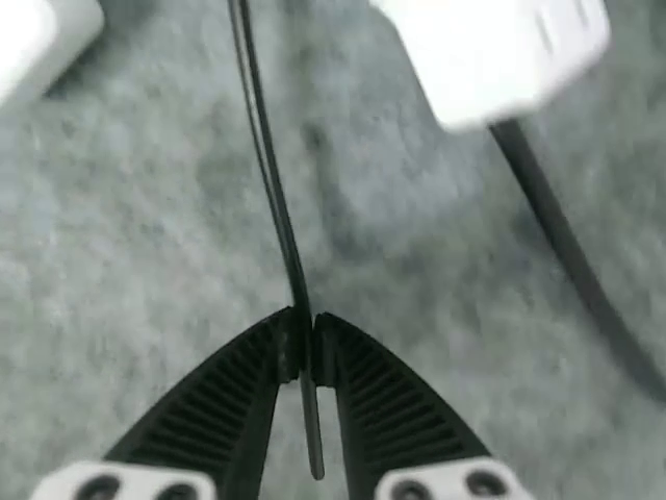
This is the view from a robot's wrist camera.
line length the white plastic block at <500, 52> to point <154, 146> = 7.6 cm
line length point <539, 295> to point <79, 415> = 13.8 cm
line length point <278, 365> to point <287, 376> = 0.4 cm
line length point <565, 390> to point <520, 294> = 3.8 cm
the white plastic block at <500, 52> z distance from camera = 7.6 cm
